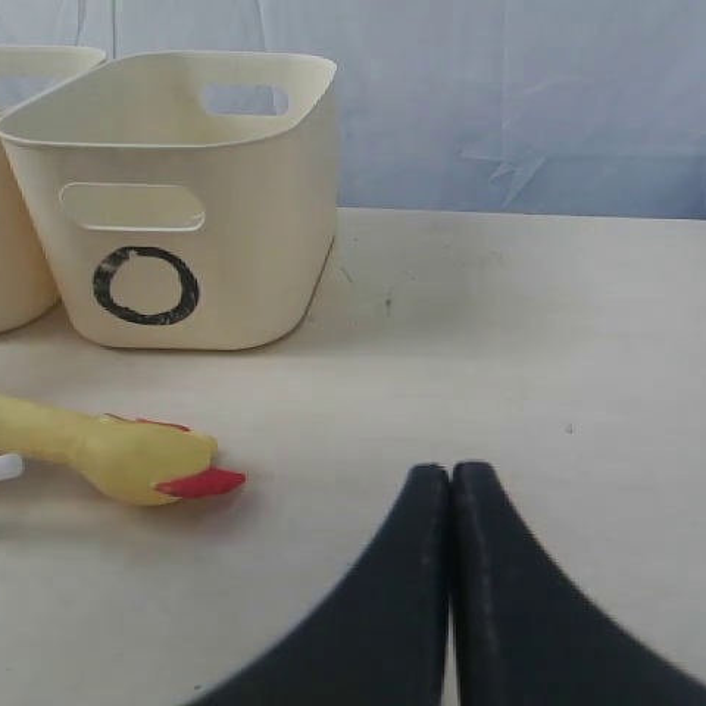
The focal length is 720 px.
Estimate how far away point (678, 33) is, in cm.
71.9
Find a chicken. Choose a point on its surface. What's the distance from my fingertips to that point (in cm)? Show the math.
Where the fingertips would meet: at (447, 514), depth ≈ 12.0 cm
Chicken: at (140, 462), depth ≈ 34.7 cm
Ahead = object depth - fingertip depth = 34.7 - 12.0 = 22.7 cm
Right of the fingertips ≈ -14.7 cm
Down from the fingertips ≈ 3.5 cm
Straight-line distance = √(ahead² + right² + down²) = √(22.7² + (-14.7)² + 3.5²) = 27.3 cm
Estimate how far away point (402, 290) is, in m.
0.560
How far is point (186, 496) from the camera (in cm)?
35.1
